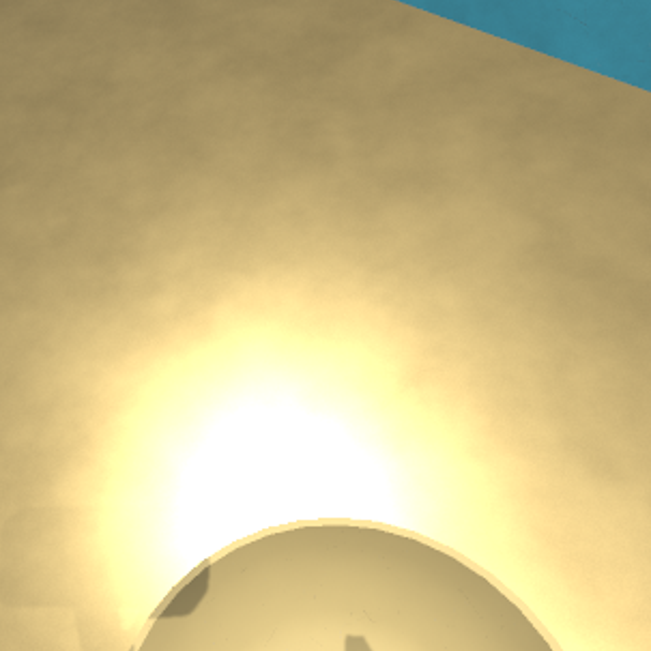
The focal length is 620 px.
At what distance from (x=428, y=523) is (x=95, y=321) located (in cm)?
20.5

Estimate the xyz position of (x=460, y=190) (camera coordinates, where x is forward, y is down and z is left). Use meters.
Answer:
(0.388, -0.073, -0.073)

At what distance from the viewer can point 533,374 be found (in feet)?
1.04

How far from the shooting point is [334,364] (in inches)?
12.59

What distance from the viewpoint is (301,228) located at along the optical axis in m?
0.37

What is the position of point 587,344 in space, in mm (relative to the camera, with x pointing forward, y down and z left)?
(326, 12, -123)

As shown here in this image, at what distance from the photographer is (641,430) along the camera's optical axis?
299mm

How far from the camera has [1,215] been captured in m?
0.39

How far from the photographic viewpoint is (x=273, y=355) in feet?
1.06

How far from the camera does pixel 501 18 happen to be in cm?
59.3

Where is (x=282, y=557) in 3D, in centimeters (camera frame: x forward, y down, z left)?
(22.9, 8.9, 1.6)

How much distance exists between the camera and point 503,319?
1.101ft

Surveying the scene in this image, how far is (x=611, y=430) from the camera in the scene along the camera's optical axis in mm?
299
